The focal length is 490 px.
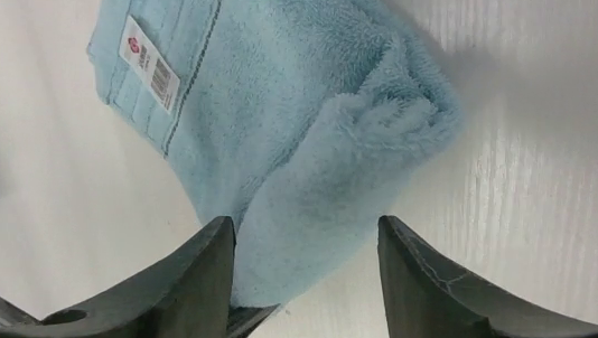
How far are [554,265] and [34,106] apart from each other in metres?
0.396

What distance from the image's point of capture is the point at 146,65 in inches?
10.66

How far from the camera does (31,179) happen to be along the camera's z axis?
18.00 inches

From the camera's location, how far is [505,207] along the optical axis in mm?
184

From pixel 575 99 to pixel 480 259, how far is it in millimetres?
75

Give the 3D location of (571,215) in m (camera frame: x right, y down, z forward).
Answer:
(0.098, 0.017, 0.170)

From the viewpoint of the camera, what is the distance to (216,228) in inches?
5.16

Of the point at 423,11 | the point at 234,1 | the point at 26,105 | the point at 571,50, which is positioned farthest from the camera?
the point at 26,105

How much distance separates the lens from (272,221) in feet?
0.603

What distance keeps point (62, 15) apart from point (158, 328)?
0.319 meters

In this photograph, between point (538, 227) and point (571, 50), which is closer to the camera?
point (571, 50)

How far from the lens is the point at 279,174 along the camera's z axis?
18.2cm

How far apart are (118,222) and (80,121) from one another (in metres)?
0.082

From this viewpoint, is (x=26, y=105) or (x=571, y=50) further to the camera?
(x=26, y=105)

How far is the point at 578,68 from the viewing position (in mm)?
154

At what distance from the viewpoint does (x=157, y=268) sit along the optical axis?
101mm

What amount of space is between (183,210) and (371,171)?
190mm

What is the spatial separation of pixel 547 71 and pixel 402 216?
86 millimetres

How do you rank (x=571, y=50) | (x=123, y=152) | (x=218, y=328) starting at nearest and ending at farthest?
(x=218, y=328) < (x=571, y=50) < (x=123, y=152)

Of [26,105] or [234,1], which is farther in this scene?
[26,105]

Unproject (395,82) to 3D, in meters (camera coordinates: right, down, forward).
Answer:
(0.033, -0.030, 0.166)

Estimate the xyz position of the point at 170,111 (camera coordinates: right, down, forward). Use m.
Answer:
(-0.071, -0.032, 0.269)

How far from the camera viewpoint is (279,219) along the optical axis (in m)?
0.181
